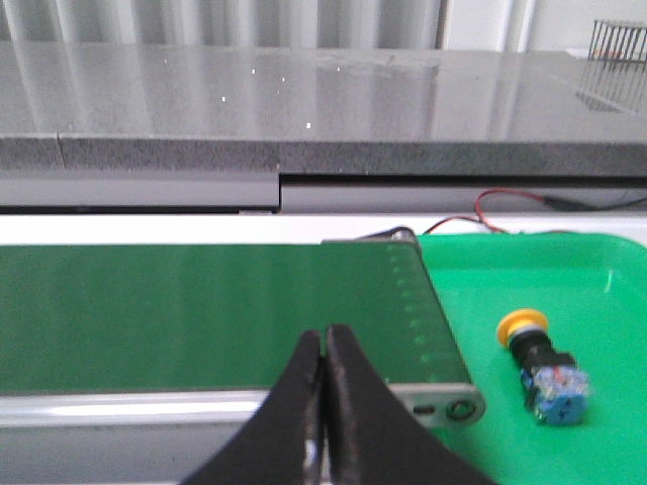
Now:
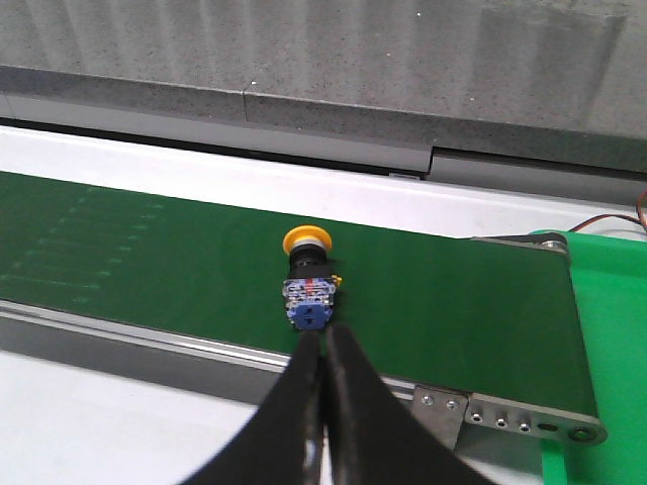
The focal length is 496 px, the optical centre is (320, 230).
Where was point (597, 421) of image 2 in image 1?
[473, 388]
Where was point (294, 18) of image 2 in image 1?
[123, 77]
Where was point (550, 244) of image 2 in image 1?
[399, 234]
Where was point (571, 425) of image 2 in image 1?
[447, 401]
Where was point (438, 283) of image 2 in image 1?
[289, 286]
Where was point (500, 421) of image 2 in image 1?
hidden
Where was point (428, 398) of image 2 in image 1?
hidden
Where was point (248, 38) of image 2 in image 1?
[68, 94]
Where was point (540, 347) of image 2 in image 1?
[403, 328]
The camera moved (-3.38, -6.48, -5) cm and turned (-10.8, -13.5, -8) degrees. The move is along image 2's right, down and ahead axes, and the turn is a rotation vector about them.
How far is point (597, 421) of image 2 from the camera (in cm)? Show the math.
Same point in image 1: (473, 388)
Lens distortion: small
With the camera's turn undone = (473, 388) rotated by (10.8, 13.5, 8) degrees = (583, 329)
Disparity in y = 329 - 421 = -92 px
Pixels from centre = 329 - 230 = 99 px
Depth = (focal length × move down - pixels from centre × move ahead) / disparity = (496 × (-6.48) - 99 × (-5)) / (-92) = (-3214.08 - (-495)) / (-92) = -2719.08 / (-92) = 29.6 cm
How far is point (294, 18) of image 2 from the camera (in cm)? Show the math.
Same point in image 1: (123, 77)
Lens distortion: small
With the camera's turn undone = (123, 77) rotated by (10.8, 13.5, 8) degrees = (268, -39)
Disparity in y = -39 - 18 = -57 px
Pixels from centre = -39 - 230 = -269 px
Depth = (focal length × move down - pixels from centre × move ahead) / disparity = (496 × (-6.48) - (-269) × (-5)) / (-57) = (-3214.08 - 1345) / (-57) = -4559.08 / (-57) = 80.0 cm
